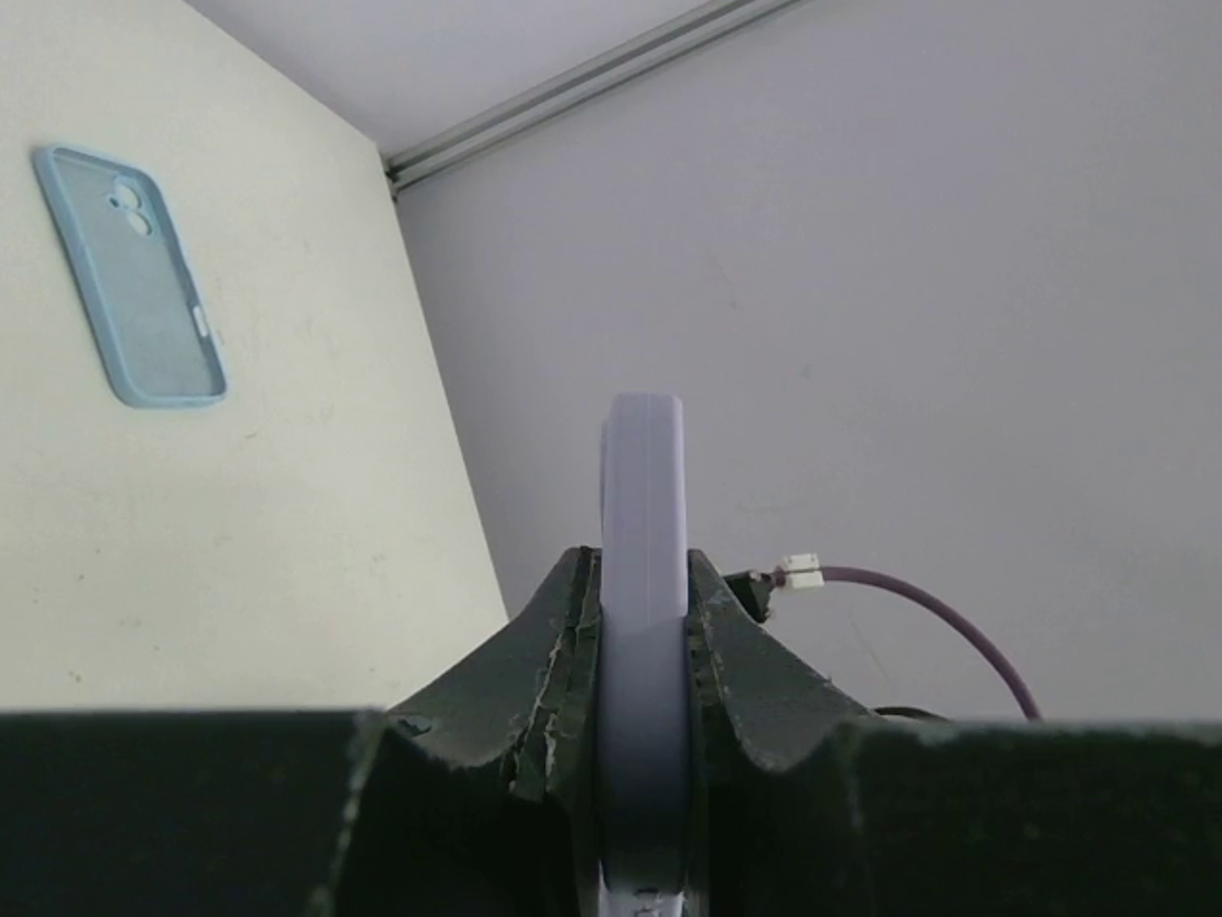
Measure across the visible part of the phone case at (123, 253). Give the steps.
Real span ≈ 16.0 cm
Edges: (88, 152), (177, 406)
Span in the image = √((177 - 88)² + (406 - 152)²) = 269 px
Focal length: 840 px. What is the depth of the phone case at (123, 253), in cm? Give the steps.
Depth = focal length · real span / span in the image = 840 · 16.0 / 269 = 50.0 cm
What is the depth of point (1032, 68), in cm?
78.1
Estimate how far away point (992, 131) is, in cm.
78.7
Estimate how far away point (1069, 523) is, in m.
0.755
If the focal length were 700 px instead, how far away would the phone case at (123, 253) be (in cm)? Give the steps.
Depth = focal length · real span / span in the image = 700 · 16.0 / 269 = 41.6 cm
